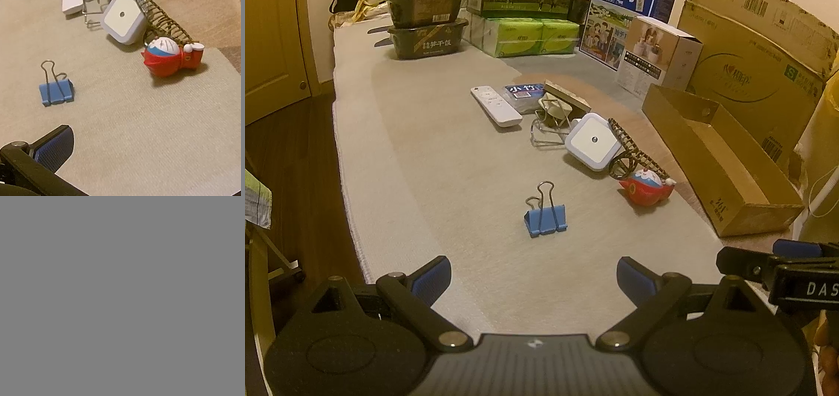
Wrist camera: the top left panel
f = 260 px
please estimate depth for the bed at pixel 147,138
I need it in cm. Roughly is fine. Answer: 27 cm
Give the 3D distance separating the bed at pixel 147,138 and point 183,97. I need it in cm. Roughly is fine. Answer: 6 cm
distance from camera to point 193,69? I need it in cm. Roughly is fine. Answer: 31 cm
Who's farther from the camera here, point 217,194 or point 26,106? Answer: Point 26,106
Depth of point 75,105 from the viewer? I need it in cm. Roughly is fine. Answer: 32 cm
